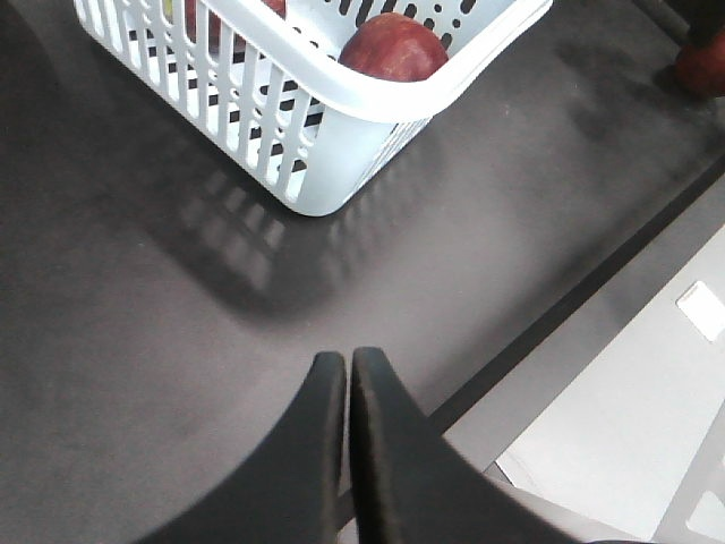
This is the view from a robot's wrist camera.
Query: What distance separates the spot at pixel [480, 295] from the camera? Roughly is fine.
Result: I'd say 37 centimeters.
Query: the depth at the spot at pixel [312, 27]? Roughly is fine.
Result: Roughly 43 centimeters.
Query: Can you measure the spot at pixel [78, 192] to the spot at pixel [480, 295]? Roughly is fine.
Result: I'd say 26 centimeters.
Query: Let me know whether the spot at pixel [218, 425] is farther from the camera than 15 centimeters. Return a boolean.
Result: True
